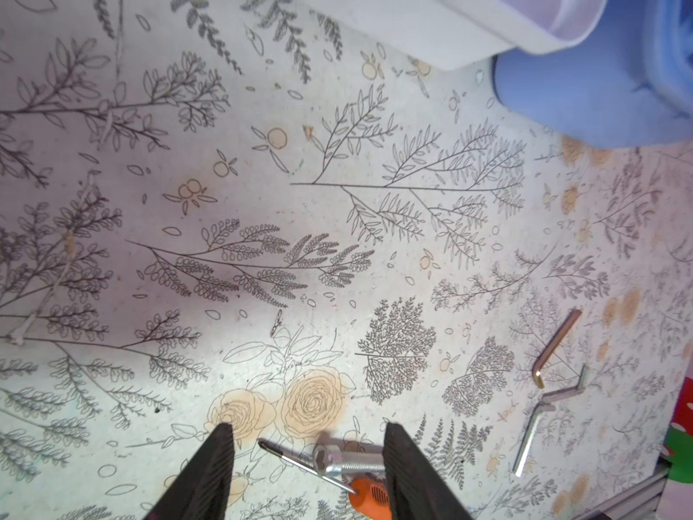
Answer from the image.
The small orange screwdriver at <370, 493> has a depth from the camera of 0.171 metres.
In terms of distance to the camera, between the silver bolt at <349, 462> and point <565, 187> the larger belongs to point <565, 187>.
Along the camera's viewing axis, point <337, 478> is 0.172 metres out.
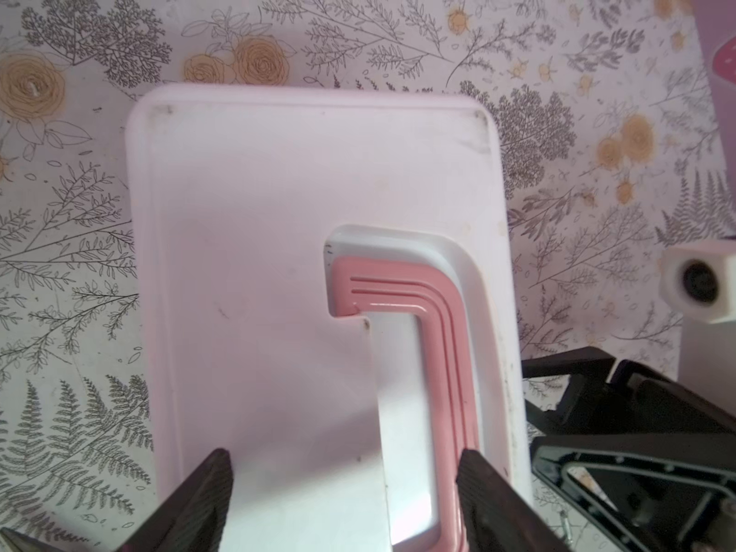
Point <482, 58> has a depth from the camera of 0.287 metres.
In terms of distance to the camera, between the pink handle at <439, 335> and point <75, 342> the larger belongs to point <75, 342>.
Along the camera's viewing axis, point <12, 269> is 0.178 metres out.
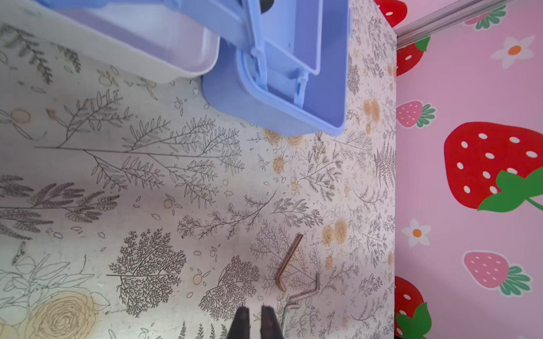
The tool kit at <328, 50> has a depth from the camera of 0.302 metres.
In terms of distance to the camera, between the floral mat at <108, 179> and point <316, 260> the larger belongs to point <316, 260>.
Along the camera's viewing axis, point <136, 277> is 0.179 metres out.
